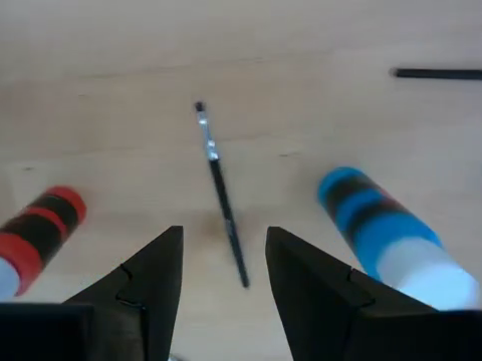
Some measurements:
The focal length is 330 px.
If you widened the canvas to add room next to the thin dark paintbrush on the side away from the blue bottle near (382, 231), which edge would you extend, left or right?
left

If the photo is rotated 180 degrees, on which side of the blue bottle near (382, 231) does the thin dark paintbrush appear, left or right?
right

In a depth map from this camera where larger values mean farther, would the blue bottle near (382, 231) have a larger value than the thin dark paintbrush?
no

If the thin dark paintbrush were moved to exactly where the blue bottle near (382, 231) is, would it look smaller in the photo?
no

